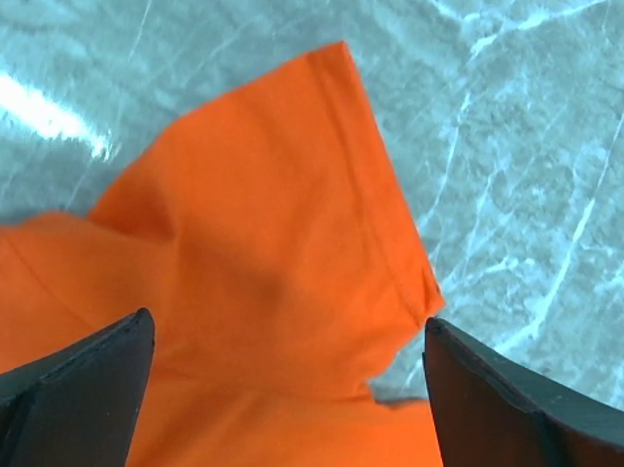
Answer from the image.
Give me the depth of point [491, 99]. Give it in meters.

around 0.302 metres

How far from the camera would you say point [327, 166] is, in meters?

around 0.258 metres

Give me the depth of point [141, 189]. Give it in meters.

around 0.218 metres

